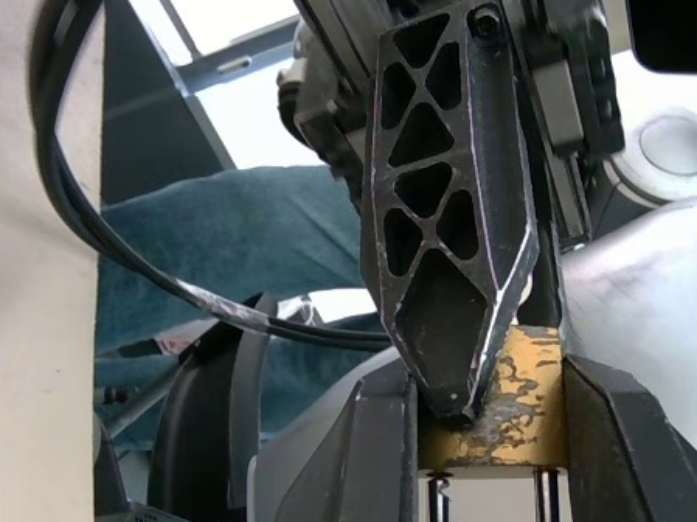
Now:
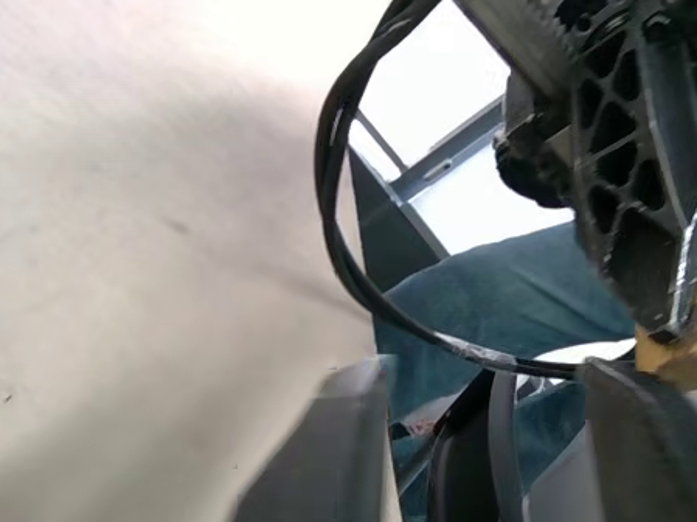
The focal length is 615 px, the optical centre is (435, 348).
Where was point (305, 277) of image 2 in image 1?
[11, 171]
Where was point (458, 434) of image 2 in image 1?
[205, 366]
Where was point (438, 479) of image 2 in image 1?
[174, 411]
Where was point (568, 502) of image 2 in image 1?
[296, 470]
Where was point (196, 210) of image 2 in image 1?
out of view
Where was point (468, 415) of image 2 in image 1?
[218, 348]
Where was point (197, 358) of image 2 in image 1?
out of view
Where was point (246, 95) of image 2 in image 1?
out of view
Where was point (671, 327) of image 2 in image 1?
moved
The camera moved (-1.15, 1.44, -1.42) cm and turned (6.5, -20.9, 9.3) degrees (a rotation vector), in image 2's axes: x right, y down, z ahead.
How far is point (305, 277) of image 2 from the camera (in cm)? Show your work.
Same point in image 1: (11, 171)
Lens distortion: too large to triangulate
Depth by eye: about 27.6 cm
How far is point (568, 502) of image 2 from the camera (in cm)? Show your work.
Same point in image 1: (296, 470)
Lens distortion: small
Without the rotation = (296, 470) rotated by (-6.5, 20.9, -9.3) degrees = (550, 547)
Parallax in y = 547 - 502 = 45 px
Pixels from centre = 547 - 348 = 199 px
Depth = (focal length * move down - pixels from centre * move ahead) / parallax = (615 * 1.44 - 199 * (-1.42)) / 45 = (885.6 - (-282.58)) / 45 = 1168.18 / 45 = 26.0 cm
